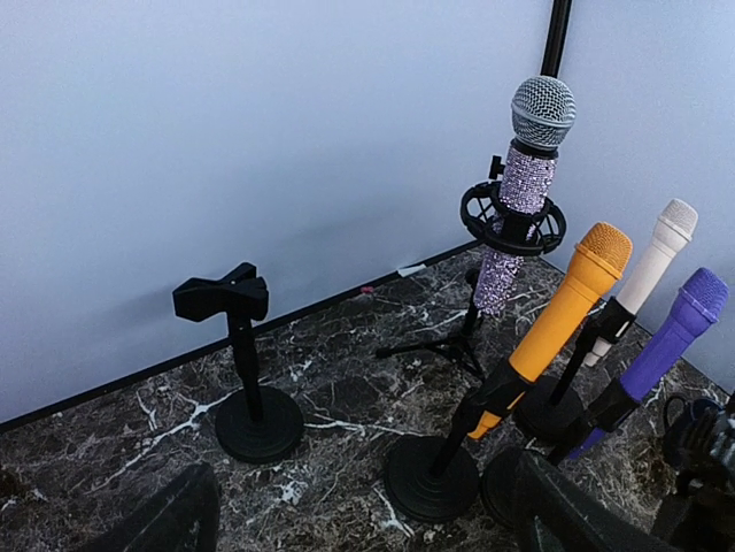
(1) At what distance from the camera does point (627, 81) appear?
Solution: about 23.1 in
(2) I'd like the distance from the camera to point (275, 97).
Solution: about 17.0 in
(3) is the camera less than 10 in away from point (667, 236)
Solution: no
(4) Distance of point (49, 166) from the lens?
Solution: about 12.2 in
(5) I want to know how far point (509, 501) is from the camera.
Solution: about 14.8 in
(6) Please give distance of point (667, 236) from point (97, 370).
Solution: about 29.5 in
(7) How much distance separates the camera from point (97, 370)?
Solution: about 18.3 in
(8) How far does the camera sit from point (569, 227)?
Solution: about 32.3 in
